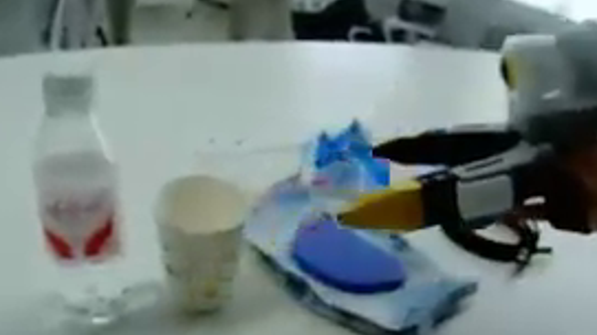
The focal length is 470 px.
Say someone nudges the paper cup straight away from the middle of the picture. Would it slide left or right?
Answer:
left
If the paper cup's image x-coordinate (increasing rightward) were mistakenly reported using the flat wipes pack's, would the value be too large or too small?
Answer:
too large
